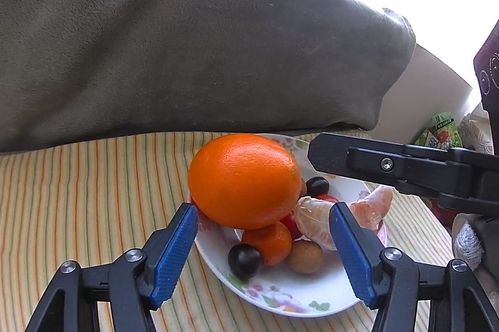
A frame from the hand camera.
What width must the gripper clear to close on the orange at 244,181?
7.3 cm
From the camera, how far is the small dark fruit at 244,257?
13.9 cm
